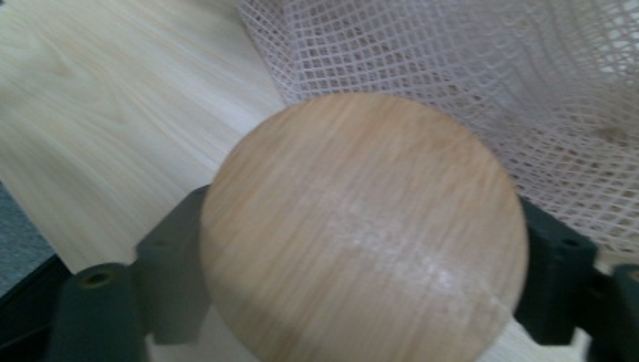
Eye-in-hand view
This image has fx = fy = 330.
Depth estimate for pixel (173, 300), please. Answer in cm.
6.3 cm

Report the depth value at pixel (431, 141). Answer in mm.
66 mm

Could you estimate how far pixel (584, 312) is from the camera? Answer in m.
0.065 m

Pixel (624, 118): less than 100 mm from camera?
No

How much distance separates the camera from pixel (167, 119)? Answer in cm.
20.1 cm

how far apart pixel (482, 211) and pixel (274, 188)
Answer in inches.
1.5 in

